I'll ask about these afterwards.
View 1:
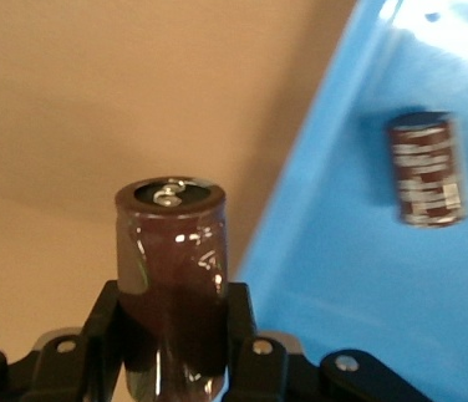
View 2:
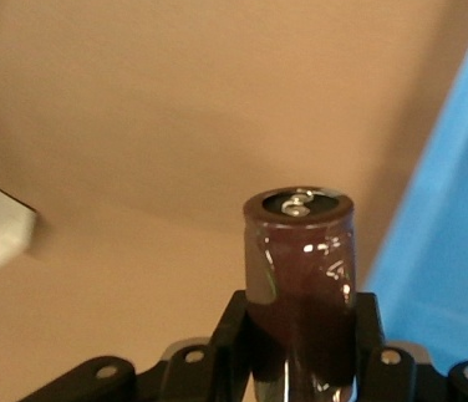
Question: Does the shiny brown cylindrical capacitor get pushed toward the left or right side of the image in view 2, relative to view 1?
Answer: right

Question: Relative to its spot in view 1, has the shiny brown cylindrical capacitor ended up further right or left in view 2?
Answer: right

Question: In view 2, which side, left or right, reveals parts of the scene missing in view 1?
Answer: left

